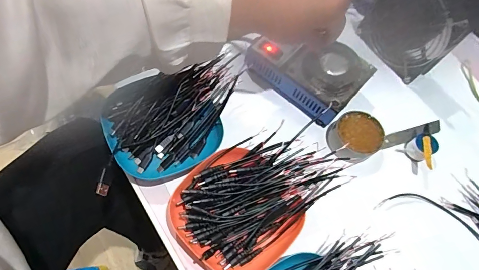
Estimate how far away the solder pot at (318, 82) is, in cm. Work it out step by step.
Endpoints: (255, 39), (345, 105)
Actual span ≈ 15.2 cm
Span in the image = √((345 − 255)² + (105 − 39)²) = 112 px
Focal length ≈ 330 px
Depth = focal length × actual span ÷ span in the image = 330 × 15.2 ÷ 112 = 44.8 cm
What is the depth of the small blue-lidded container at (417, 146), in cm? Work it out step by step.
Endpoints: (406, 155), (436, 139)
Actual span ≈ 4.5 cm
Span in the image = √((436 − 406)² + (155 − 139)²) = 34 px
Depth = focal length × actual span ÷ span in the image = 330 × 4.5 ÷ 34 = 43.7 cm
